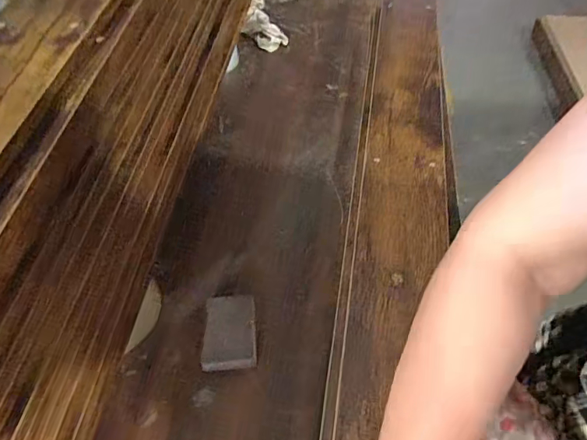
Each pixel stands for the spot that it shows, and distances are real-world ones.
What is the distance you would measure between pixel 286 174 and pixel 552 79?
6.417ft

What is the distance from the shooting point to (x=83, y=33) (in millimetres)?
369

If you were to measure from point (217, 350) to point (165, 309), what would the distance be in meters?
0.072

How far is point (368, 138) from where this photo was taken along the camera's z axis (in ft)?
1.923

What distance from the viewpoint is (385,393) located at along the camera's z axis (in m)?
0.372

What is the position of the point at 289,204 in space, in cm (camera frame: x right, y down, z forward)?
(-0.6, -2.1, 58.5)

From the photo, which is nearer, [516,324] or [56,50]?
[516,324]

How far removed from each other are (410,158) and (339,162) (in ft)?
0.325

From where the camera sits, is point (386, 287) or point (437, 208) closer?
point (386, 287)

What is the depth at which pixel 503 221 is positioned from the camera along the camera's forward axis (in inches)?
11.20

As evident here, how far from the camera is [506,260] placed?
28.2cm

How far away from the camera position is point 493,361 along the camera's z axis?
0.924 ft

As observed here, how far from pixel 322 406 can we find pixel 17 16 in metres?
0.444

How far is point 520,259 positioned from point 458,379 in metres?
0.084

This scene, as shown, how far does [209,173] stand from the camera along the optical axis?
58.1cm

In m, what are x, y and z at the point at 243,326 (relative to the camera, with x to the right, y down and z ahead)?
(-0.051, 0.108, 0.450)

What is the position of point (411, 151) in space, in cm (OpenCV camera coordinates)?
(15.1, -8.8, 57.0)

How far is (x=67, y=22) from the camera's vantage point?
1.242 ft

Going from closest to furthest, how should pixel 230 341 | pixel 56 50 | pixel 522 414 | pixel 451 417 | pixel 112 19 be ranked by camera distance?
pixel 451 417 → pixel 522 414 → pixel 56 50 → pixel 112 19 → pixel 230 341

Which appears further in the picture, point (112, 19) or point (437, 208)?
point (437, 208)

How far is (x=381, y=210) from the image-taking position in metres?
0.510

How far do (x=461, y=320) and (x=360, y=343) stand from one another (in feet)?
0.445

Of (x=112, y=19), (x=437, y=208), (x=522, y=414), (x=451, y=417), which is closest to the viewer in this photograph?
(x=451, y=417)
